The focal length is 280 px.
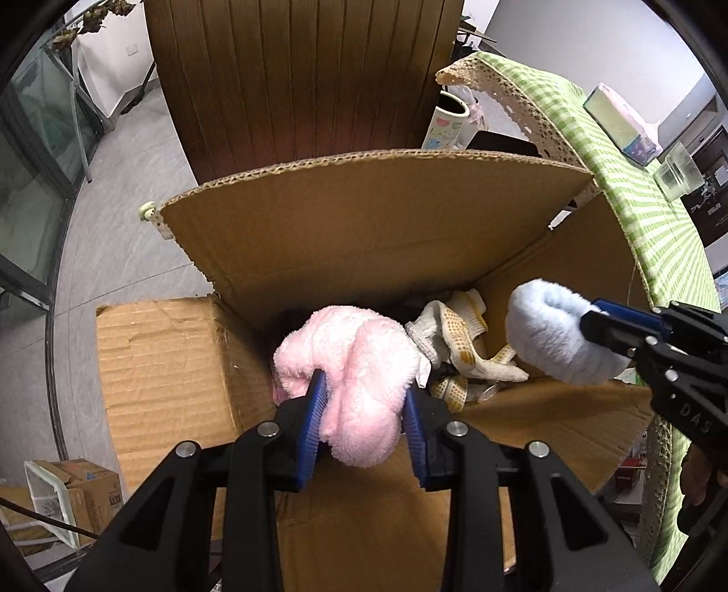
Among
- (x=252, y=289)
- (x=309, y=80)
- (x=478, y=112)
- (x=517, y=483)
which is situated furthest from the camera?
(x=478, y=112)

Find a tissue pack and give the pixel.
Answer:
(624, 123)

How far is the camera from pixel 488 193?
5.92 inches

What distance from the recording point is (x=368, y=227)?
0.157 metres

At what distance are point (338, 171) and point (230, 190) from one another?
4.5 centimetres

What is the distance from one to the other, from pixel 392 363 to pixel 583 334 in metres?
0.110

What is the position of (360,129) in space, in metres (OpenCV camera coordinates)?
(-0.001, -0.266, 0.359)

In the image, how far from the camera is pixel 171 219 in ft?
0.311

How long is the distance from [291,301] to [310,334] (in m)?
0.103

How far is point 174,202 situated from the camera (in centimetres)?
8.8

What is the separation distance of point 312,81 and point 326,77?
19 millimetres

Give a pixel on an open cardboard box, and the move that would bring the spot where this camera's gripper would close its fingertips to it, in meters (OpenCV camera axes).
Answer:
(364, 237), offset (0.002, -0.077, 0.036)

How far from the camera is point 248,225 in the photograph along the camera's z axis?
0.396 feet

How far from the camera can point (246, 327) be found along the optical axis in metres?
0.232

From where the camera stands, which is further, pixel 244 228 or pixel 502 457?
pixel 244 228

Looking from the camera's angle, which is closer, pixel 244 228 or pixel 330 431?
pixel 330 431

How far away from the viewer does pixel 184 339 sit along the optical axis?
13.9 cm

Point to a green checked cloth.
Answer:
[655,219]

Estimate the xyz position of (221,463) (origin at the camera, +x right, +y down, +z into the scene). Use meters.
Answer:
(-0.042, 0.047, 0.067)

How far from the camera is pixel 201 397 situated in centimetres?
13.4
